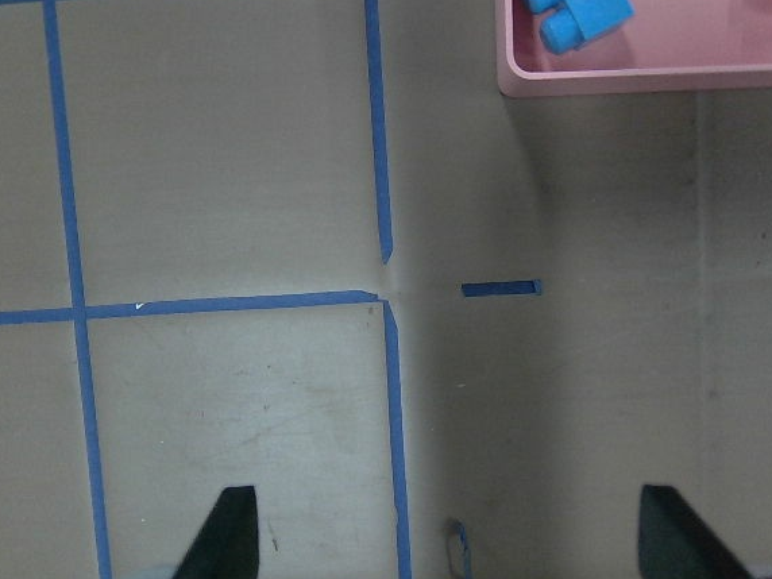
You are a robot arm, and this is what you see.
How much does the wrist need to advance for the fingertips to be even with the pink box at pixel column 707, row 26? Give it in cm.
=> 32.5 cm
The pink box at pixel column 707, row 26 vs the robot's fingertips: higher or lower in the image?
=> Higher
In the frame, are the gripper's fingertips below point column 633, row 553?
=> No
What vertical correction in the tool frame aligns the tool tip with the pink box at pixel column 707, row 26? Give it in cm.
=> Up: 20.2 cm
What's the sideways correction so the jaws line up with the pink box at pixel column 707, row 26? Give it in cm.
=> Right: 20.8 cm
